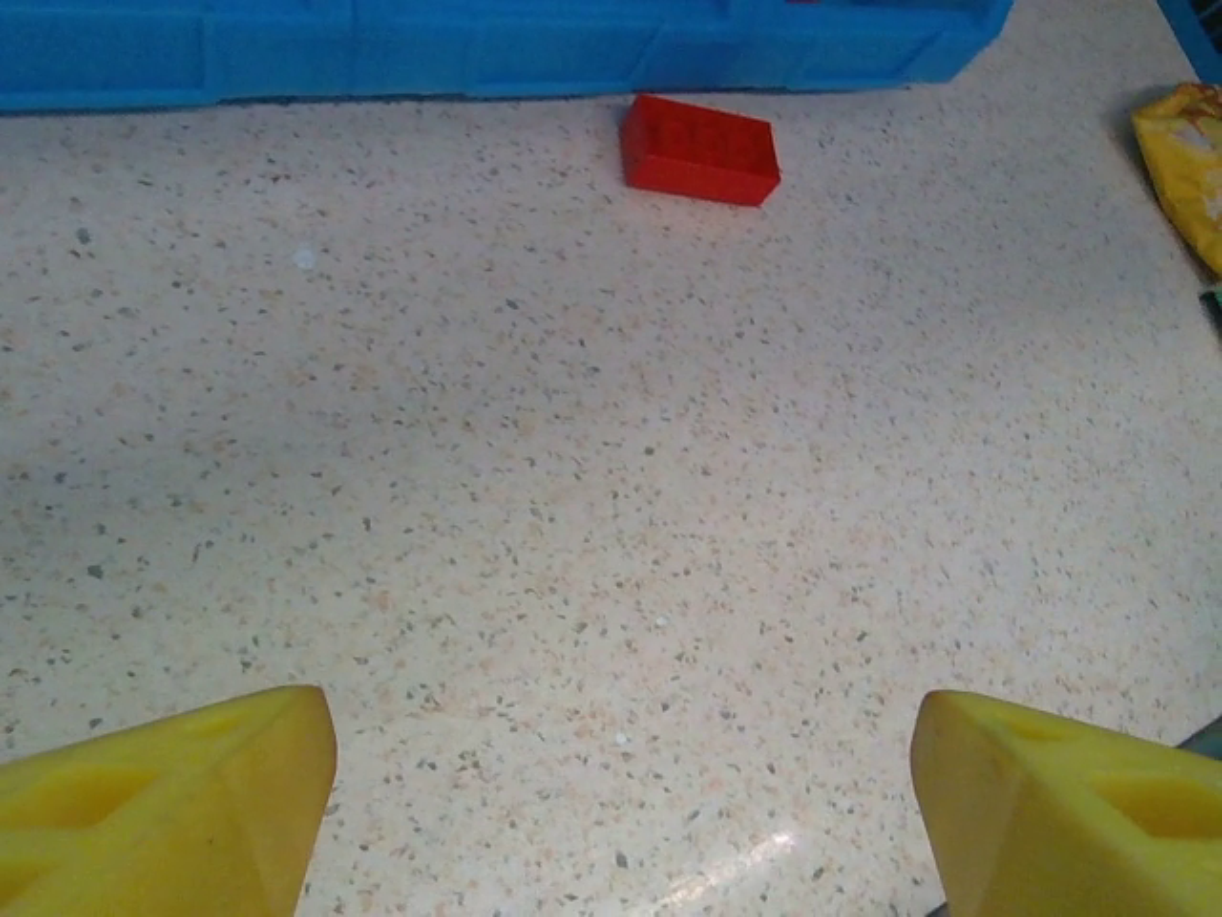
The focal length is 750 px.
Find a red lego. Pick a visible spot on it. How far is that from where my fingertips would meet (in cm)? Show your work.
Where the fingertips would meet: at (620, 730), depth ≈ 9.3 cm
Red lego: at (690, 151), depth ≈ 30.3 cm
Forward = object depth - fingertip depth = 30.3 - 9.3 = 21.0 cm
Right of the fingertips ≈ 3.1 cm
Down from the fingertips ≈ -15.9 cm
Straight-line distance = √(forward² + right² + down²) = √(21.0² + 3.1² + (-15.9)²) = 26.5 cm
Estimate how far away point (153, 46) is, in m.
0.21
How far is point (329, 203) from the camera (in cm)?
26.1
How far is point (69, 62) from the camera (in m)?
0.21
